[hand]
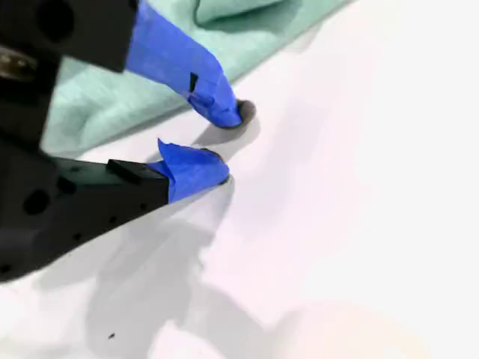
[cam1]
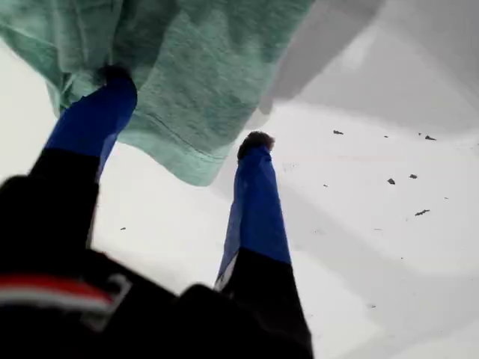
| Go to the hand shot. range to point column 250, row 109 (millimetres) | 137 |
